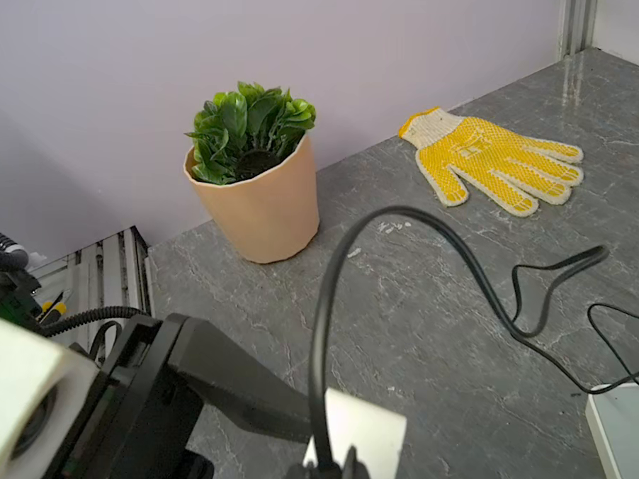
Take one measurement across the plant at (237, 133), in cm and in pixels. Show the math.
Actual size ≈ 12.3 cm
Edges: (194, 156), (303, 100)
Size in the image = √((303 - 194)² + (156 - 100)²) = 123 px
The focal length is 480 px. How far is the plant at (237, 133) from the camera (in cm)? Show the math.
Depth = focal length · actual size / size in the image = 480 · 12.3 / 123 = 48.0 cm
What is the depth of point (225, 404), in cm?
18.8
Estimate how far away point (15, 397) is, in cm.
10.3
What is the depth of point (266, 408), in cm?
17.4
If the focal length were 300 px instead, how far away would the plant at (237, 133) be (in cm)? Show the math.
Depth = focal length · actual size / size in the image = 300 · 12.3 / 123 = 30.0 cm
